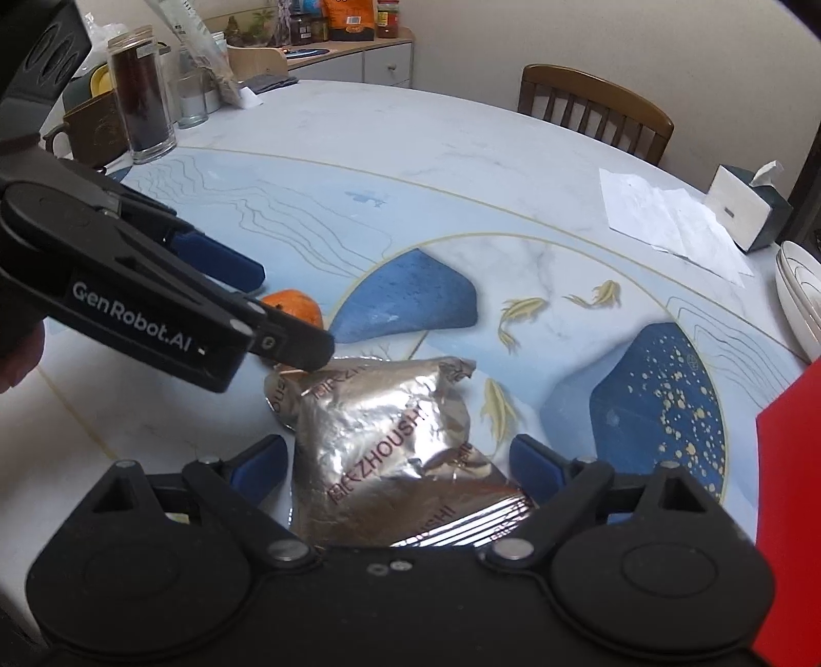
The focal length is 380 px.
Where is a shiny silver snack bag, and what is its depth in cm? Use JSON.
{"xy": [386, 464], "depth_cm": 12.7}
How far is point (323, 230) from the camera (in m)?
0.26
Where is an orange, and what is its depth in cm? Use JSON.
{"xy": [300, 304], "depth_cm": 17.7}
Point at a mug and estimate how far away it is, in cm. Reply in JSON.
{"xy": [106, 142], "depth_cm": 35.5}
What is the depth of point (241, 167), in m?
0.33
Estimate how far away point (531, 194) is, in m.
0.31
